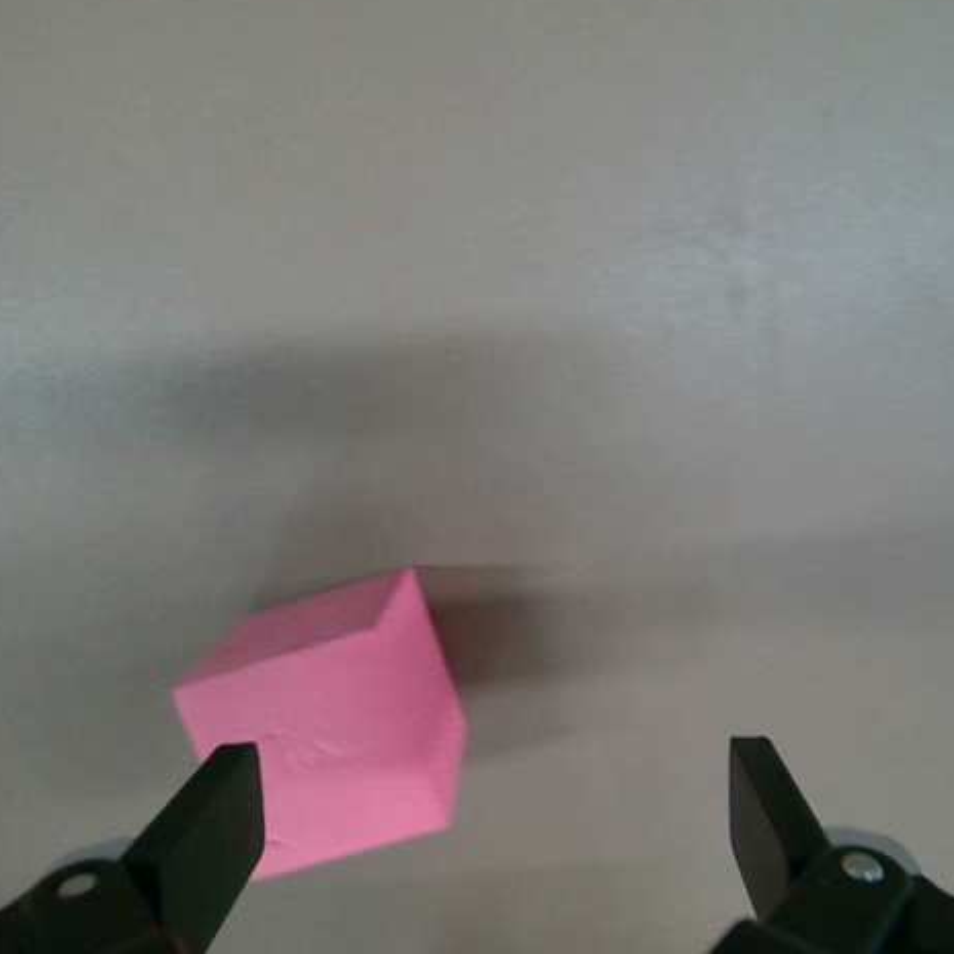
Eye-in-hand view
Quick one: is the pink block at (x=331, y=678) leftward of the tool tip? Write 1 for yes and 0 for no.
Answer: 1
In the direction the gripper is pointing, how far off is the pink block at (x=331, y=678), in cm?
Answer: 4.4cm more.
